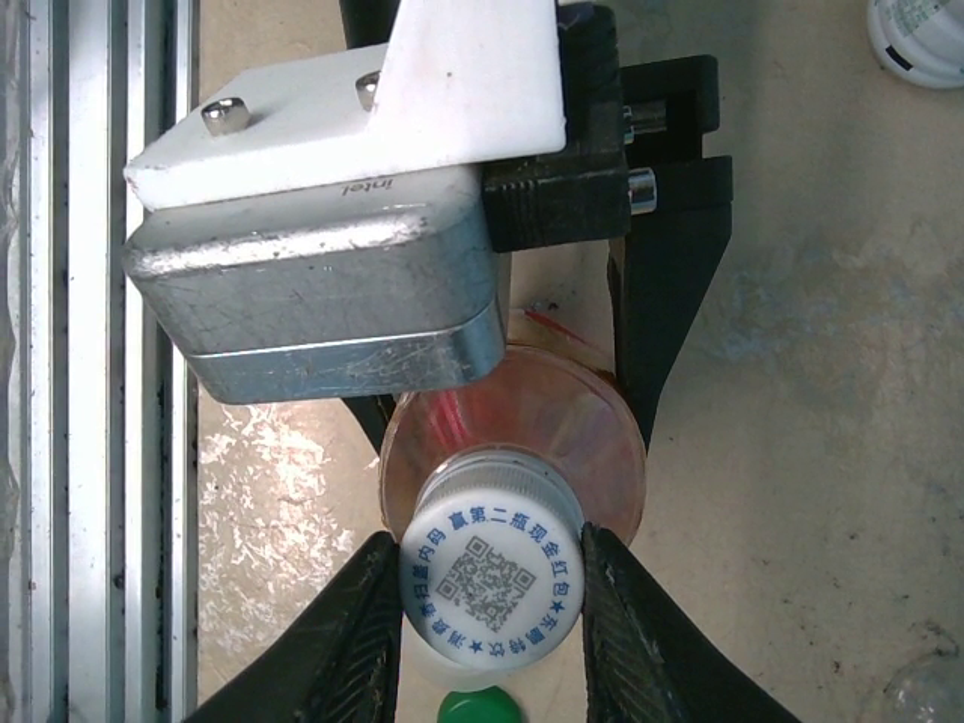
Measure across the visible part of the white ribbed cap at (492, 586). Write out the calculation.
Physical span ≈ 3.5 cm
Opposite edges: (492, 449), (492, 669)
Apparent span = 669 - 449 = 220 px
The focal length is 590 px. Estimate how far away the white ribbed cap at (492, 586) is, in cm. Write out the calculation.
Distance from the camera = focal length · physical span / apparent span = 590 · 3.5 / 220 = 9.4 cm
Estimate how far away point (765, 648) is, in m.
0.27
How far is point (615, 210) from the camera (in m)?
0.07
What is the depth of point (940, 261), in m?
0.26
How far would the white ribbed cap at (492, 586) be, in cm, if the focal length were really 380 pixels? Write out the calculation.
Distance from the camera = focal length · physical span / apparent span = 380 · 3.5 / 220 = 6.0 cm
